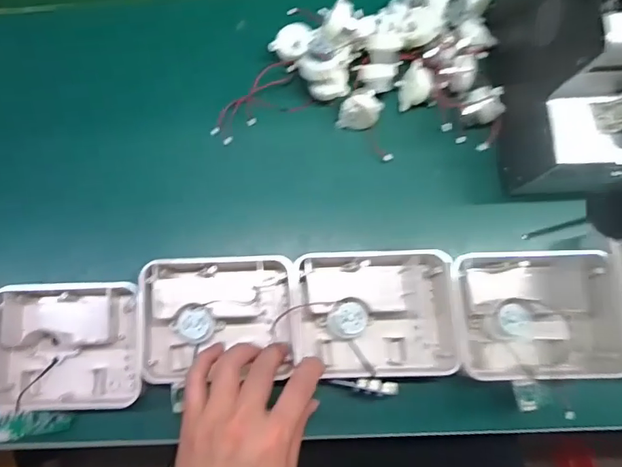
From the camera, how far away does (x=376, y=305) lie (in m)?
0.439

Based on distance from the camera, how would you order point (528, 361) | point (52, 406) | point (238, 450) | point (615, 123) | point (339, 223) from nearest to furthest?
point (238, 450)
point (52, 406)
point (615, 123)
point (528, 361)
point (339, 223)

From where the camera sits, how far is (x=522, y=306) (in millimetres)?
416

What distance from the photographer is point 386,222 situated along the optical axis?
19.59 inches

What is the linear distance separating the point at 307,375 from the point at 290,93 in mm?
273

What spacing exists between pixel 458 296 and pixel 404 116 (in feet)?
0.596

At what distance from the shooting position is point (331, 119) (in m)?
0.484

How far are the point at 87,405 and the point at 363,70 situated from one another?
15.05 inches

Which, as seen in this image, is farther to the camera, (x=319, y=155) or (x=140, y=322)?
(x=319, y=155)

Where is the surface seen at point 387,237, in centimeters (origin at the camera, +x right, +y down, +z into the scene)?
(7.2, 0.4, 49.8)

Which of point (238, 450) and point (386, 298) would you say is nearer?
point (238, 450)

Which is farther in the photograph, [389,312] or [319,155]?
[319,155]

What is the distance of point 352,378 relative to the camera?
0.388m

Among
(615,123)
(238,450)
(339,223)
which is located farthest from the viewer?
(339,223)

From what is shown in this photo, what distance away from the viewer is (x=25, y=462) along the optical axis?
78.0 centimetres

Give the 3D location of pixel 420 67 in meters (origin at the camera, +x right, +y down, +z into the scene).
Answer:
(0.097, -0.153, 0.469)

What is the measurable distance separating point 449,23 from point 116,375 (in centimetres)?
44.0

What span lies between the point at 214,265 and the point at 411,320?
0.176m

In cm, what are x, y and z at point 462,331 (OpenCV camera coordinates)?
(11.5, 7.8, 40.5)

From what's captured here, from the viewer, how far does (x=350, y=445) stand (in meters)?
0.493

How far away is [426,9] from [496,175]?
165 mm

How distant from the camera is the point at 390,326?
42.7 centimetres

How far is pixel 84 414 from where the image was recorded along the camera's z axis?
0.387 m
